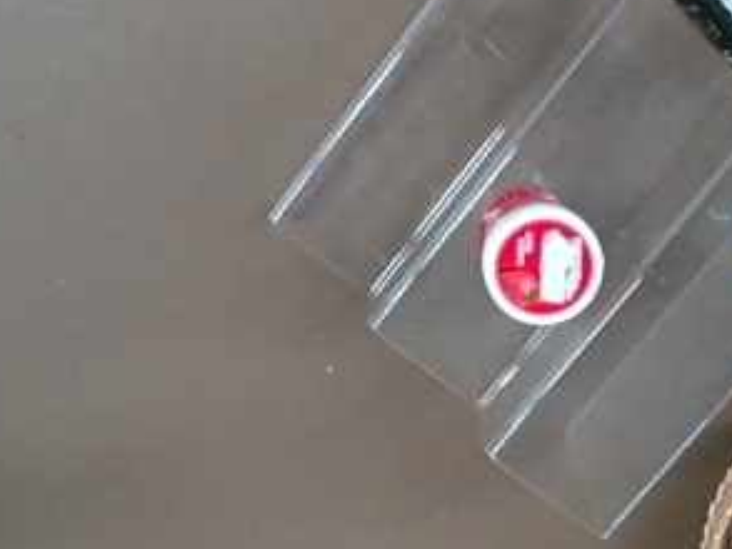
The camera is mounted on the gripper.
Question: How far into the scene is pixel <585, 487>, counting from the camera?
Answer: around 22.1 in

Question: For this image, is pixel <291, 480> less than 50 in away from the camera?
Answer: yes

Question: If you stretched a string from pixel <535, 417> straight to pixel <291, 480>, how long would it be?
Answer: around 6.4 in

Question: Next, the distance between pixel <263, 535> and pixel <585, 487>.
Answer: around 8.6 in

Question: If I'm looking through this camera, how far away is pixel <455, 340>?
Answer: around 23.8 in

